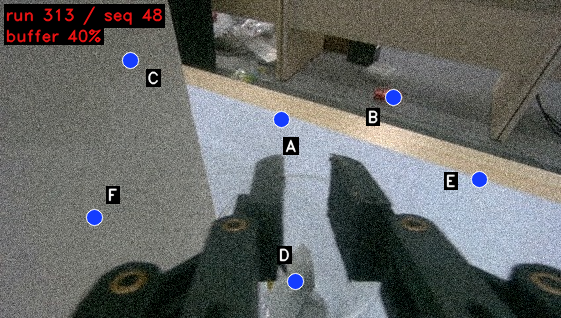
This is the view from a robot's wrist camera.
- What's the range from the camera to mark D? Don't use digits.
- six inches
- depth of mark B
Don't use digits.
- sixty-one inches
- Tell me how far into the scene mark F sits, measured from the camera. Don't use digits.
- four inches
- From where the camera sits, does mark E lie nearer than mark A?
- yes
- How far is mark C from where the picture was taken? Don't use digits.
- four inches
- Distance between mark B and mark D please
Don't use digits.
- sixty-two inches
